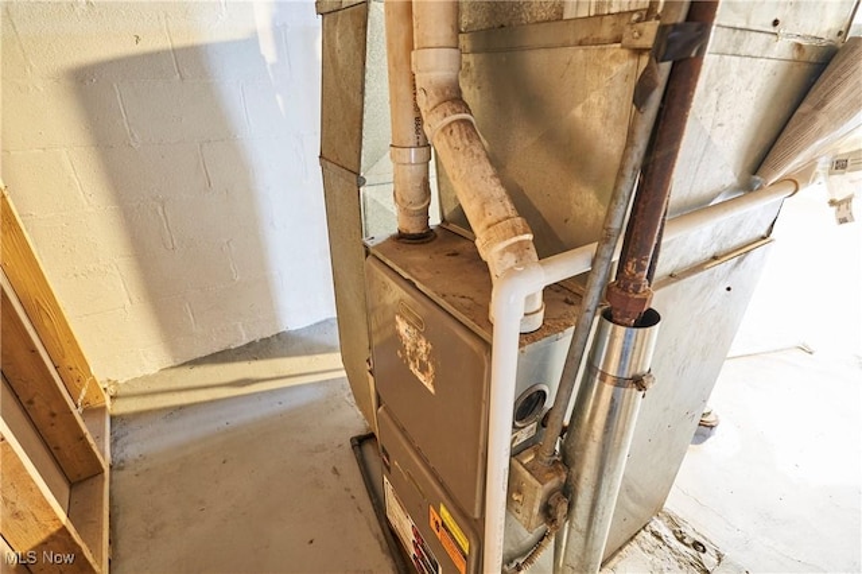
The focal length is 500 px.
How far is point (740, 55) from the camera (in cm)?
68.8
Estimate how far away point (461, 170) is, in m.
0.725
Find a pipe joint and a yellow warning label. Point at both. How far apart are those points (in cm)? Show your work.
Pipe joint: pixel (447, 116), depth ≈ 74.1 cm
Yellow warning label: pixel (454, 530), depth ≈ 92.9 cm
Difference across the image ≈ 70.0 cm
Depth difference = 92.9 - 74.1 = 18.8 cm
Straight-line distance = √(difference across the image² + depth difference²) = √(70.0² + 18.8²) = 72.5 cm
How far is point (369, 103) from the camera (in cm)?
104.5
